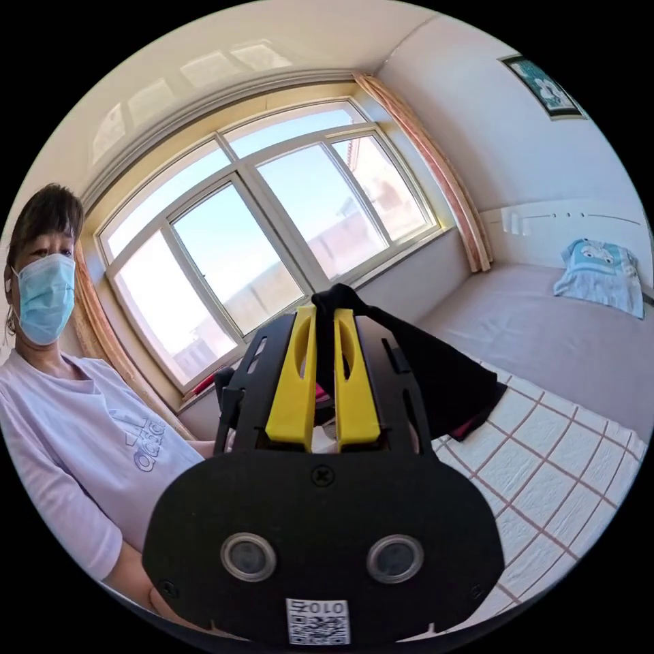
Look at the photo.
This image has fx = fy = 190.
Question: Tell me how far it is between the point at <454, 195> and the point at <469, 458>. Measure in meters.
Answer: 2.146 meters

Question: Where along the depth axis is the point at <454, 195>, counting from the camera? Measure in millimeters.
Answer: That's 1345 millimeters.

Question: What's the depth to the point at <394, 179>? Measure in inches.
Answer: That's 64.2 inches.

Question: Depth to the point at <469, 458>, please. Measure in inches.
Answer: Its depth is about 21.1 inches.

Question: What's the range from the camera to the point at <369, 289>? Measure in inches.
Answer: Its depth is about 55.3 inches.

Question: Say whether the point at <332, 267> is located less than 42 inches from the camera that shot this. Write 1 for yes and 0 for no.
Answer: 0

